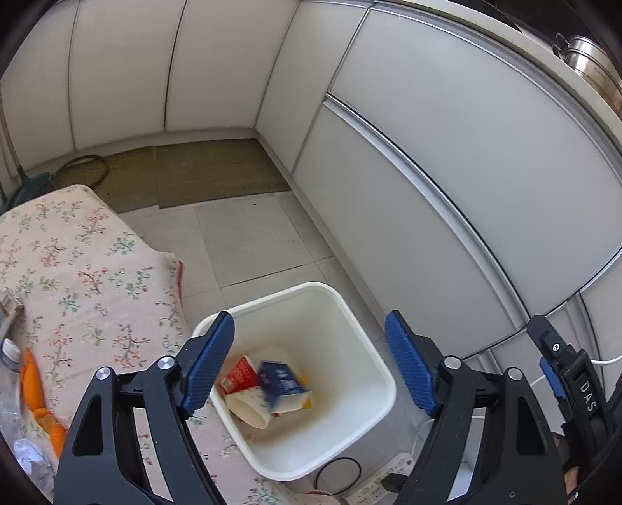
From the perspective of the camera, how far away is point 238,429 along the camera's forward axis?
0.364 meters

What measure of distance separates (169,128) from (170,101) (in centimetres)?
12.4

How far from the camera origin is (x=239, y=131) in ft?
3.139

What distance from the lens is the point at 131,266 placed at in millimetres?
266

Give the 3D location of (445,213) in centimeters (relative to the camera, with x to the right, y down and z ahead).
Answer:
(25.8, -7.8, 40.6)

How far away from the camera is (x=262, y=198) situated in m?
0.828

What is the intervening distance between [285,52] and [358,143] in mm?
537

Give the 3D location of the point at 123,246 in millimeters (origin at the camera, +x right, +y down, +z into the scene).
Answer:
(-282, -11, 280)

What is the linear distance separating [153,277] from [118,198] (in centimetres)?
57.9

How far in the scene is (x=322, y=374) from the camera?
1.461 ft

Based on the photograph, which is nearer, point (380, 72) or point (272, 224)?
point (380, 72)

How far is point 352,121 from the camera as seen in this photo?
52.9 centimetres

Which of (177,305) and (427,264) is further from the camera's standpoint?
(427,264)

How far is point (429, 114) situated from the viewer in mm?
369

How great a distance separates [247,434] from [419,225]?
0.558 metres

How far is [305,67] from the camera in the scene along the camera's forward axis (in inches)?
23.73

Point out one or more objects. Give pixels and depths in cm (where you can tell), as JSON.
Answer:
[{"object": "cloth", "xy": [89, 269]}, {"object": "power strip", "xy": [383, 481]}, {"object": "red wrapper", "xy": [238, 375], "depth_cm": 40.8}, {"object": "brown mat", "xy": [201, 173], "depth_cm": 79.4}, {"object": "clear bottle", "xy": [9, 355]}, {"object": "blue carton", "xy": [282, 382], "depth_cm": 40.9}]

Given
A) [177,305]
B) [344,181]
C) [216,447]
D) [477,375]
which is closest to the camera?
[477,375]
